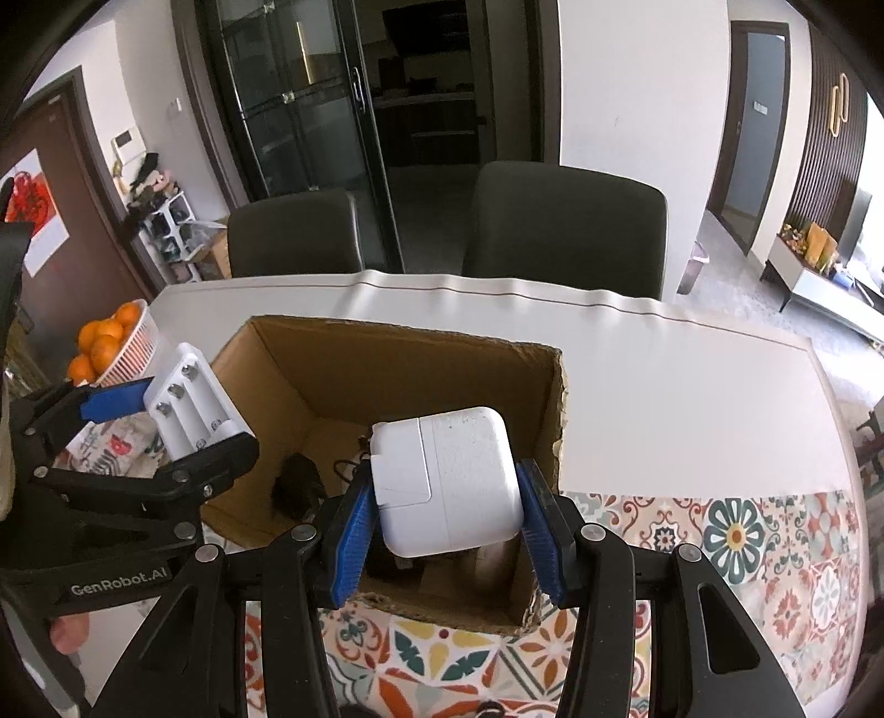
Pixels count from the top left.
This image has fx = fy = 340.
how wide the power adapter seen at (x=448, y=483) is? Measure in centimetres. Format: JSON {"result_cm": 4.3}
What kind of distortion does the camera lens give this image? Wide-angle, fisheye-like curving
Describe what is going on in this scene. Two black grippers with blue pads are holding white objects at a dining table: one grips a square white power adapter, and the other holds a white battery charger with empty slots. An open box with a few dark items inside sits on the table, next to a basket of oranges. Behind the table are two dark chairs, a glass sliding door and a doorway to another room.
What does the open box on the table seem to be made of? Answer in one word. Cardboard
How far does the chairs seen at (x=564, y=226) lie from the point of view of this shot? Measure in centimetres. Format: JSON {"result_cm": 54.8}
